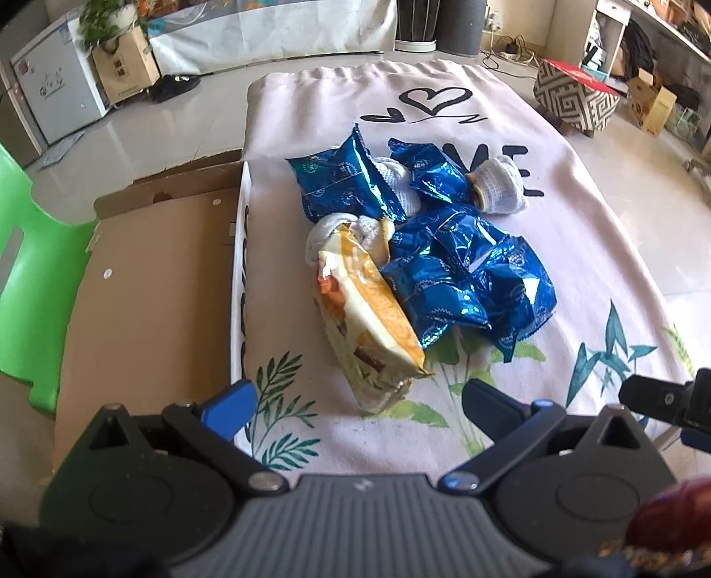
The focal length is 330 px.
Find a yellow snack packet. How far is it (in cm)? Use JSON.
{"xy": [371, 336], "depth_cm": 19.2}
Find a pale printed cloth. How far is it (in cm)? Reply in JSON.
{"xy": [309, 424], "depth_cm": 23.4}
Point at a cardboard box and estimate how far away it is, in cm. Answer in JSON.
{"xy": [149, 326], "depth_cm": 26.1}
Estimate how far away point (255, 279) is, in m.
0.296
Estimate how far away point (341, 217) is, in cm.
26.5
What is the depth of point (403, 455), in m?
0.221
